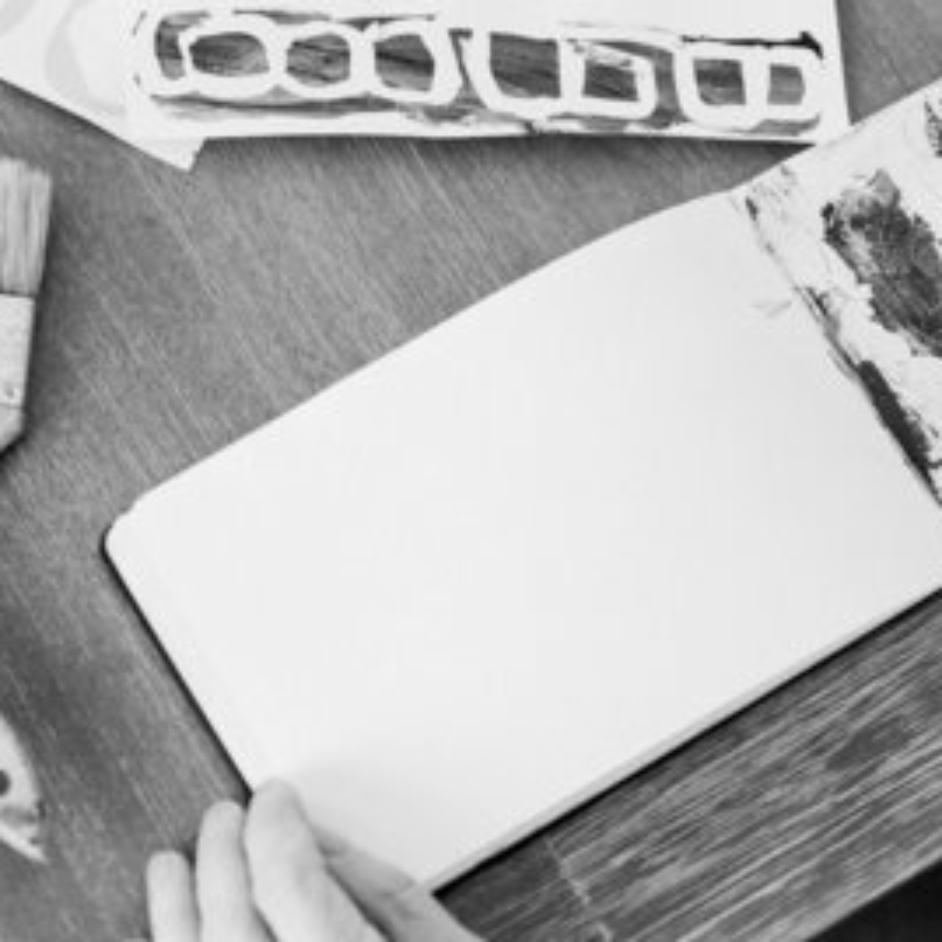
The depth of the white sketchbook page located at (537, 548) is 0.994 metres.
Edge to edge, the white sketchbook page located at (537, 548) spans 0.200 metres.
